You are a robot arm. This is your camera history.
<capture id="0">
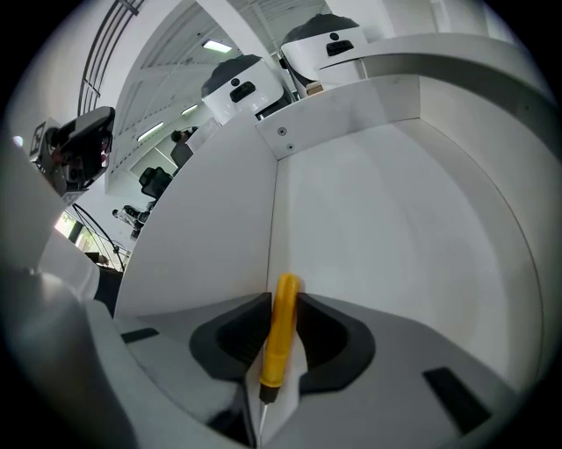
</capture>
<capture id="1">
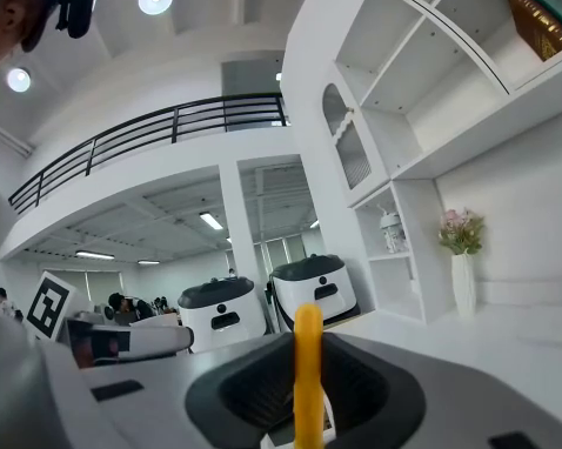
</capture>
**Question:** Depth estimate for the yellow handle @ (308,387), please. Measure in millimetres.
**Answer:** 84 millimeters.

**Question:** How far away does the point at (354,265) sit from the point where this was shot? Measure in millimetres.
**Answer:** 1328 millimeters.

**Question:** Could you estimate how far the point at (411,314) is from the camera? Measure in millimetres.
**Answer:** 509 millimeters.

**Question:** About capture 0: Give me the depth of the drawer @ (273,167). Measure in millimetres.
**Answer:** 223 millimeters.

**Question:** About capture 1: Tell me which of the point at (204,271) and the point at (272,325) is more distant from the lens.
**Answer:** The point at (204,271).

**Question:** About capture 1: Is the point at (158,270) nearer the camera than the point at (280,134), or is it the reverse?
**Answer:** The point at (280,134).

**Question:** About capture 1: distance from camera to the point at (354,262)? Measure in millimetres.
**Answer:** 1323 millimeters.

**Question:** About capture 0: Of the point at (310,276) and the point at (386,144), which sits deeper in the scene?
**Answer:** The point at (386,144).

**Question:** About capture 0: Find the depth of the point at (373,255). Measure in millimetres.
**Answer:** 96 millimeters.

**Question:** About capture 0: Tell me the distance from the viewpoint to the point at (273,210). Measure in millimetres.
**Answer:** 179 millimeters.

